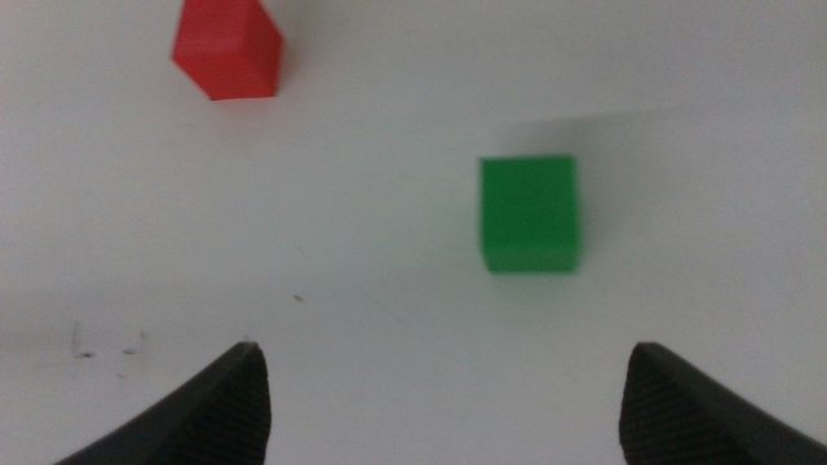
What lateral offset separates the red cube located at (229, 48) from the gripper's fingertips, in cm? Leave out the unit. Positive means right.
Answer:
-12.3
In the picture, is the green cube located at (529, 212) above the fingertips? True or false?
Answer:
true
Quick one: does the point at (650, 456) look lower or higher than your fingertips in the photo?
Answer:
lower
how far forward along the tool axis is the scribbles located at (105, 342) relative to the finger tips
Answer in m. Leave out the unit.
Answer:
0.226
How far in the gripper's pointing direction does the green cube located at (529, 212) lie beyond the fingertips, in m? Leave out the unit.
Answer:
0.181
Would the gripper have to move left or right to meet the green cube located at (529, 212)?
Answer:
right
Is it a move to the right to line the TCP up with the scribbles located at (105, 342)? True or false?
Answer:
false
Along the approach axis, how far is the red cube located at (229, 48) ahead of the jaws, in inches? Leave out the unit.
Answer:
11.1
